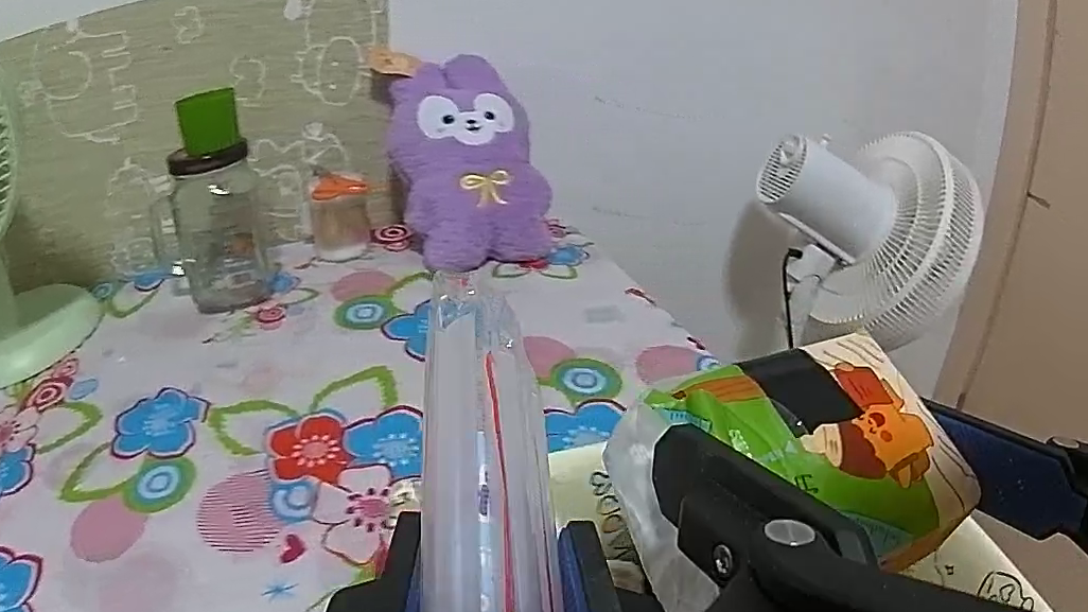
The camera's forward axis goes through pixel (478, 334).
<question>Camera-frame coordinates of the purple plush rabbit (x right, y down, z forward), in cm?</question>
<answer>-0.8, -14.2, 55.5</answer>
